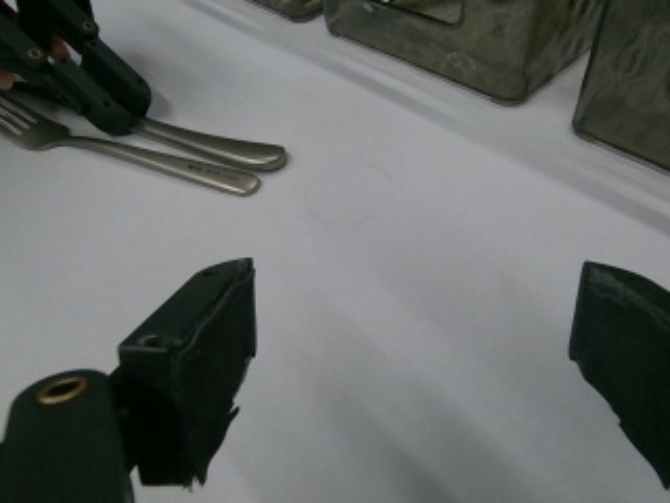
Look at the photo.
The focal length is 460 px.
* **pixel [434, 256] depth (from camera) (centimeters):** 17.0
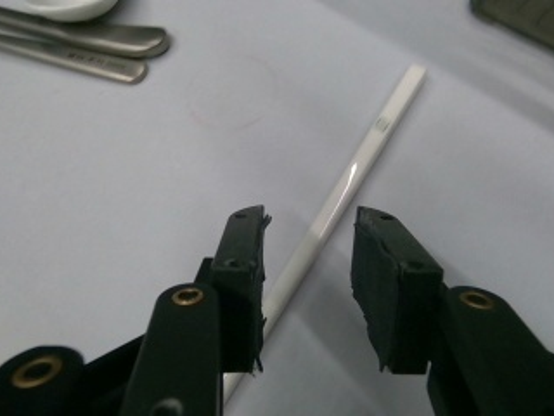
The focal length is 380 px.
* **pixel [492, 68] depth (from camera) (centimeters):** 14.9
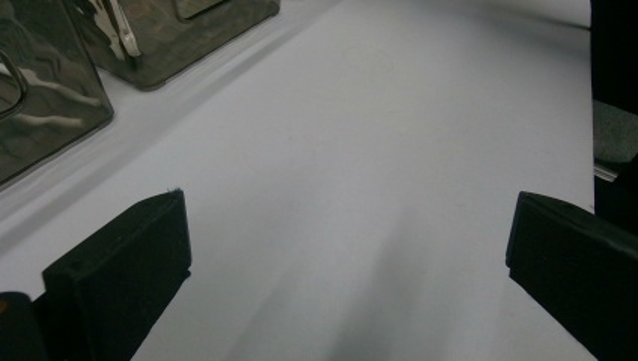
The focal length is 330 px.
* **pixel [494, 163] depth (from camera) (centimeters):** 19.8
